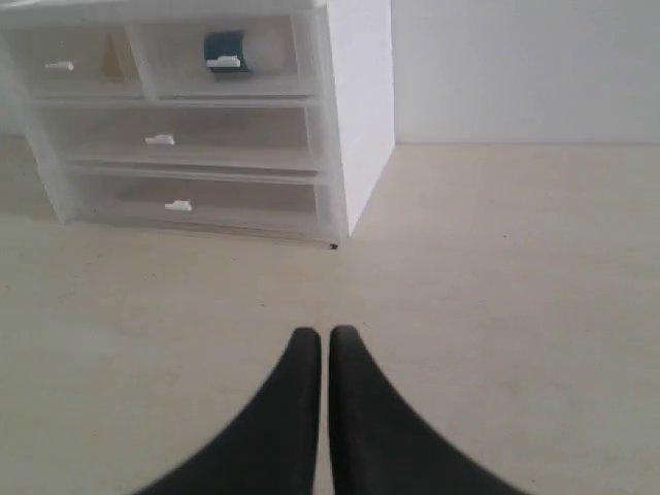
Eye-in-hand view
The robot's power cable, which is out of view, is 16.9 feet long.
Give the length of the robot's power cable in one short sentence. The robot's power cable is 16.9 feet long.
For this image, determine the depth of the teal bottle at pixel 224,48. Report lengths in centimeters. About 44.6 cm
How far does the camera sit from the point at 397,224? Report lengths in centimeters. About 53.0 cm
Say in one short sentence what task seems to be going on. The robot may be about to open or close a drawer, though it isn't touching anything yet.
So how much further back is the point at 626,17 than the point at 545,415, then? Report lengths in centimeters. About 23.5 cm
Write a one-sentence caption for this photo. A small translucent drawer unit with white handles stands on a pale beige surface.
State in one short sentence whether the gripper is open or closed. The gripper is closed or very nearly so, with just a thin gap between its dark fingers.
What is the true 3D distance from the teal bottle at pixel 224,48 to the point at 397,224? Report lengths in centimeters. About 23.9 cm
